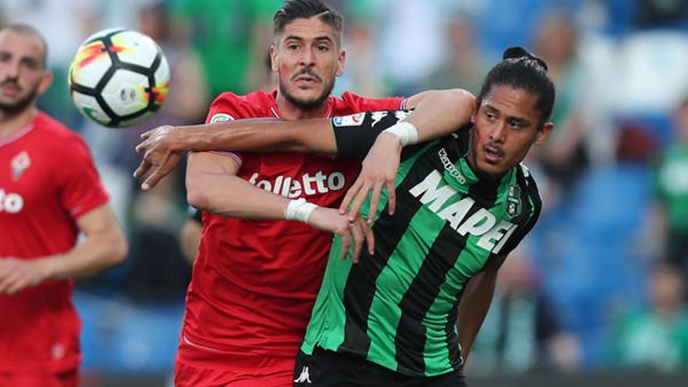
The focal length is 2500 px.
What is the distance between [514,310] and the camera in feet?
65.7

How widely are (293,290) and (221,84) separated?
11.5 m

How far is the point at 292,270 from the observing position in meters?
10.8

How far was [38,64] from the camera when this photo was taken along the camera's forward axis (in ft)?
46.8

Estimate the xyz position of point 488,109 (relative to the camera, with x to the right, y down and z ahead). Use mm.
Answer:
(583, -341, 10109)

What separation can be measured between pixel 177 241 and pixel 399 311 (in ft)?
35.8

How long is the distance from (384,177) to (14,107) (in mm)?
4905

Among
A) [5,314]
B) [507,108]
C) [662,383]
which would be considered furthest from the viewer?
[662,383]

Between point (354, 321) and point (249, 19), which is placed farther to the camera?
point (249, 19)

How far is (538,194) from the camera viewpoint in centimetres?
1066

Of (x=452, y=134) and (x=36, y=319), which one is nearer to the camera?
(x=452, y=134)

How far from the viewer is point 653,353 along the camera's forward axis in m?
20.2

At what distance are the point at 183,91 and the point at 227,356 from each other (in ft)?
36.3

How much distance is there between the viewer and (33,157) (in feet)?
45.2

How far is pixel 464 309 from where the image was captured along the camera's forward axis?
11.6 metres

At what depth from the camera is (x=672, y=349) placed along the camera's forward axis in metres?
20.1

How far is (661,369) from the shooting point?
61.5 feet

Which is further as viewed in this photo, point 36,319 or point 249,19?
point 249,19

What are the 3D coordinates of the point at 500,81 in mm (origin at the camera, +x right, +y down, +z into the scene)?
(635, -453, 10133)

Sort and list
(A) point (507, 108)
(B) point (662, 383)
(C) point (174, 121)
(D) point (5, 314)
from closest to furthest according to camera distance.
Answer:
1. (A) point (507, 108)
2. (D) point (5, 314)
3. (B) point (662, 383)
4. (C) point (174, 121)

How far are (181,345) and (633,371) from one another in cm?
757

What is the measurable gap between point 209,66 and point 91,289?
8.09 ft

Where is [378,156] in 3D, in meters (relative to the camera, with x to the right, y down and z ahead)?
(0.13, -0.14, 9.66)
